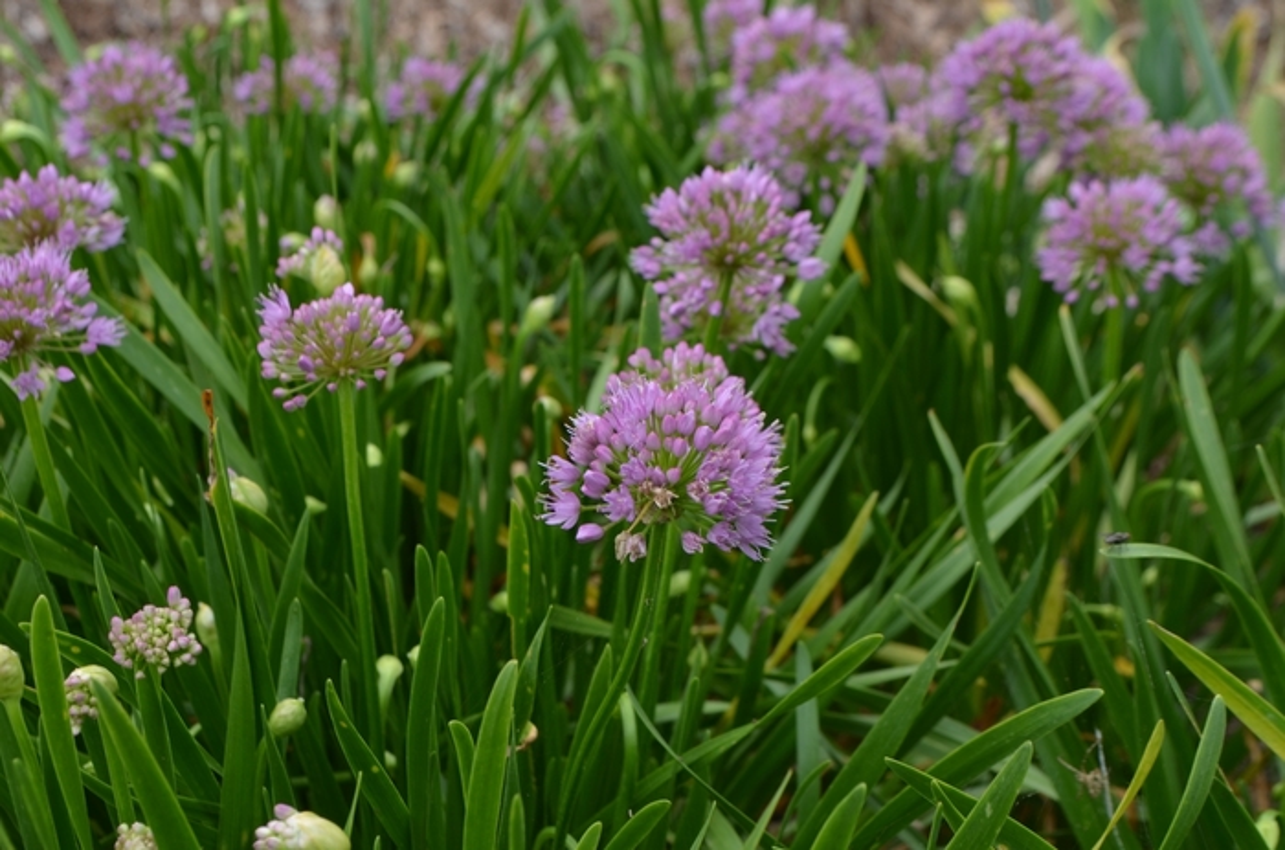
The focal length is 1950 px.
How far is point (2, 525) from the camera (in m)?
0.471
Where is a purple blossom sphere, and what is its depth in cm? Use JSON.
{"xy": [670, 459], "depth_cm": 40.5}
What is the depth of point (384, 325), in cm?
44.8
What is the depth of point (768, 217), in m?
0.514
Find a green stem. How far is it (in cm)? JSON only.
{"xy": [360, 571], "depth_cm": 46.7}
